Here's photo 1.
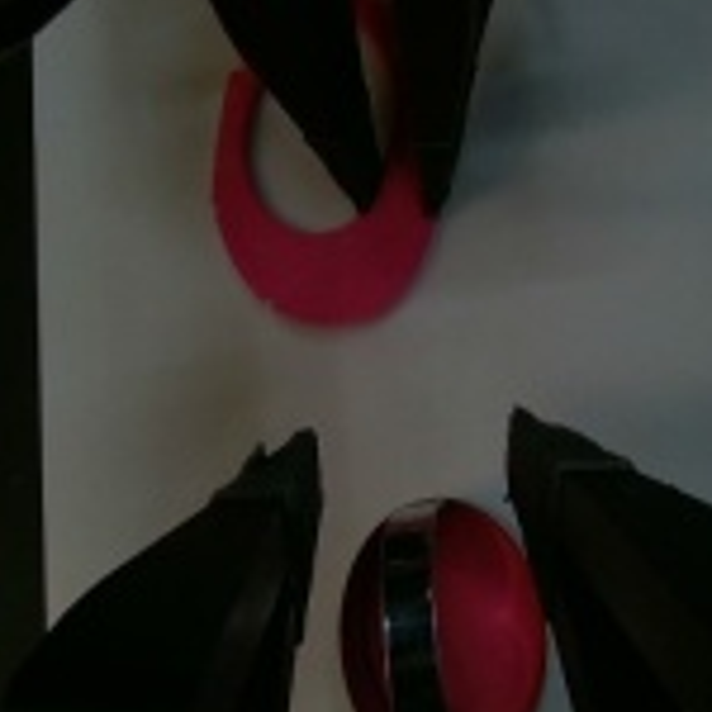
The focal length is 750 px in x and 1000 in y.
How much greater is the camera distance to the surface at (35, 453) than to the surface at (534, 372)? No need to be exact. 4cm
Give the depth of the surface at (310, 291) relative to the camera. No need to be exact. 23cm
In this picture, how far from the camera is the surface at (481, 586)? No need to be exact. 19cm
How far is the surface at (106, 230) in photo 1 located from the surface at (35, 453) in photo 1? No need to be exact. 6cm
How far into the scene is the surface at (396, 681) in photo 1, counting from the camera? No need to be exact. 15cm
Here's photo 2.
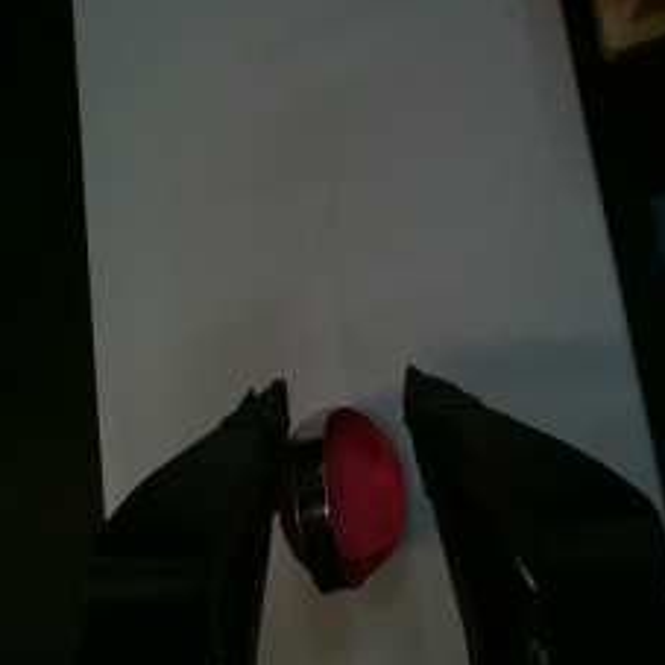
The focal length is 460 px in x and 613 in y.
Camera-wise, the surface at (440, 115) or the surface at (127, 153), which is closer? the surface at (440, 115)
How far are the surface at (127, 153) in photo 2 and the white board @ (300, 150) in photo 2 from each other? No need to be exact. 10cm
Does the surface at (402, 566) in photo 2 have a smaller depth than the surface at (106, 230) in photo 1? yep
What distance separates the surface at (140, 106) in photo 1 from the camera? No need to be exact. 26cm
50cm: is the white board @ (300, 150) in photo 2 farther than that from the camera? nope
